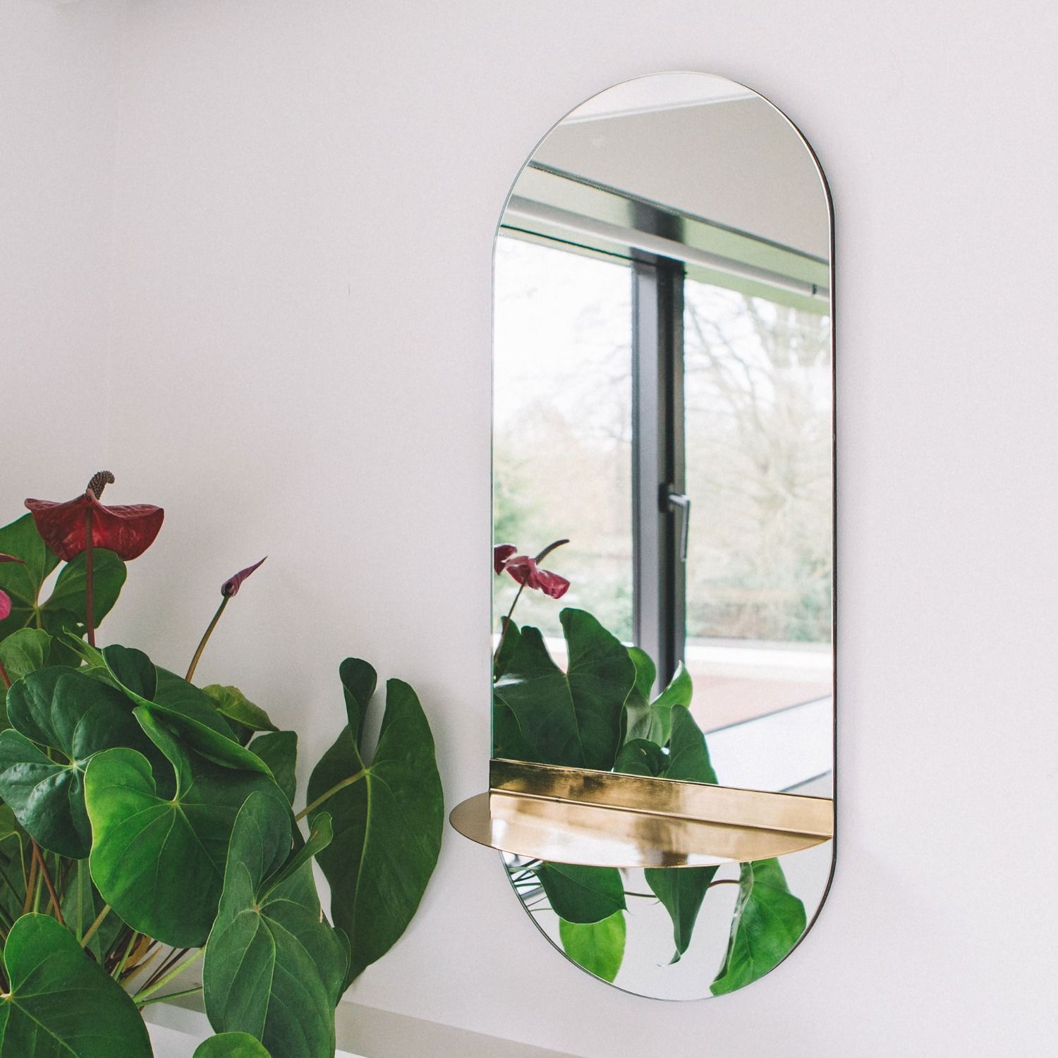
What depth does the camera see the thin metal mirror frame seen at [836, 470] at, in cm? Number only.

134.9

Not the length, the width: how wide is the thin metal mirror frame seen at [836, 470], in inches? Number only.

11.4

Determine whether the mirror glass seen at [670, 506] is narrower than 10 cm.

no

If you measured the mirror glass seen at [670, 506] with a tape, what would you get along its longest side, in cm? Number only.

80.6

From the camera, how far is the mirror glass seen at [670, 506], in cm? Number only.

141.7

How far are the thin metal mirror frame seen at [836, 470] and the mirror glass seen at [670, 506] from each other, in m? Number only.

0.152

